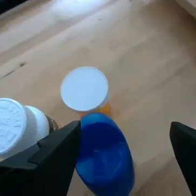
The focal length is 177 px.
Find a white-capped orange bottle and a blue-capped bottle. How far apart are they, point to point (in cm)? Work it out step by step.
White-capped orange bottle: at (85, 90), depth ≈ 16.4 cm
Blue-capped bottle: at (104, 155), depth ≈ 10.7 cm
Gap in the image plane ≈ 4.7 cm
Depth gap = 16.4 − 10.7 = 5.7 cm
Distance = √(gap in the image plane² + depth gap²) = √(4.7² + 5.7²) = 7.4 cm
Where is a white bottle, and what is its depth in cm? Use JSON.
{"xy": [0, 126], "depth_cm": 12.6}
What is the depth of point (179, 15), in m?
0.274
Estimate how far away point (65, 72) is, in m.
0.250
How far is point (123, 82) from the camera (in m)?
0.241
